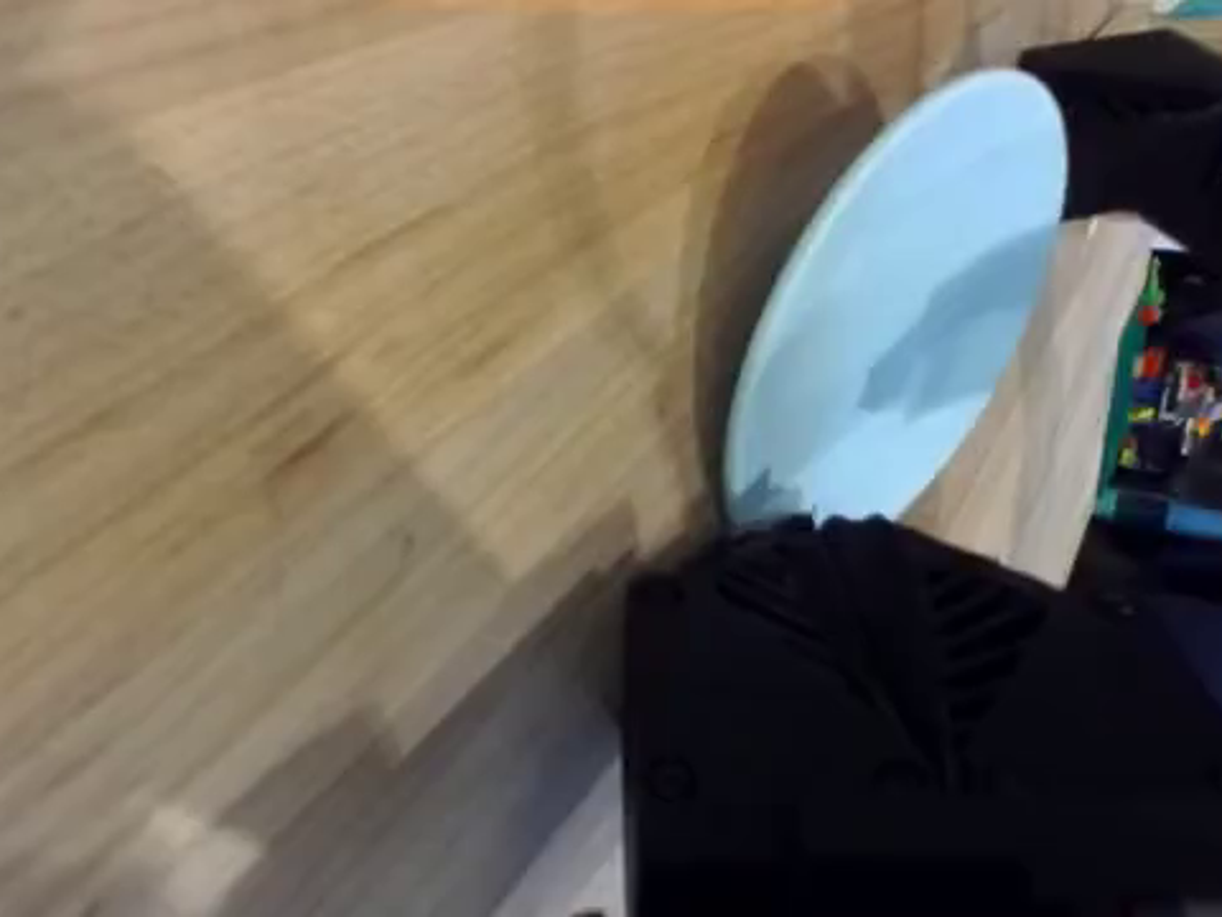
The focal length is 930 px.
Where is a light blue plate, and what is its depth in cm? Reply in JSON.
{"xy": [910, 281], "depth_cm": 21.0}
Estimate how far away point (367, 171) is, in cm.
10.3
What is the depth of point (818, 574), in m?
0.171
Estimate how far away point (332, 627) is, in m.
0.111
